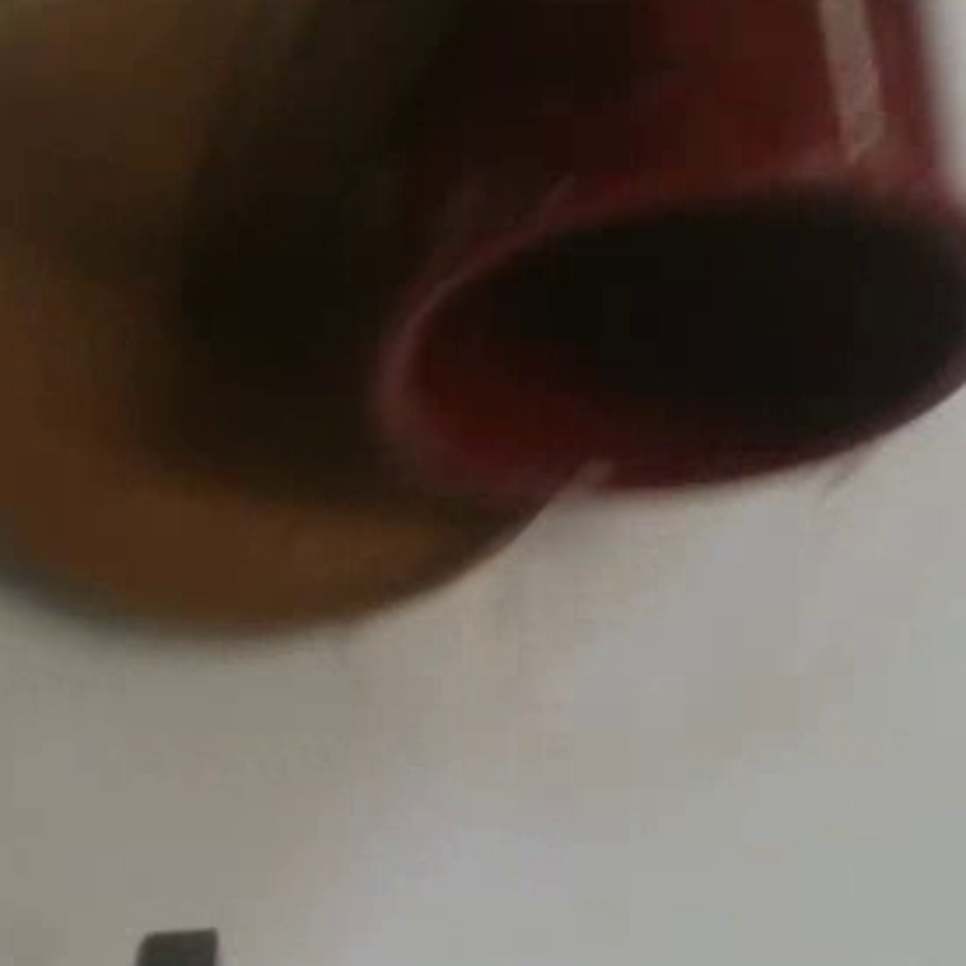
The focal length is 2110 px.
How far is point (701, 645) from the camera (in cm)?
41.2
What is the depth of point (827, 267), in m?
0.365
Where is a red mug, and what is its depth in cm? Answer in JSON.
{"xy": [708, 267], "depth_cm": 38.4}
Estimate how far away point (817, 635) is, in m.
0.420
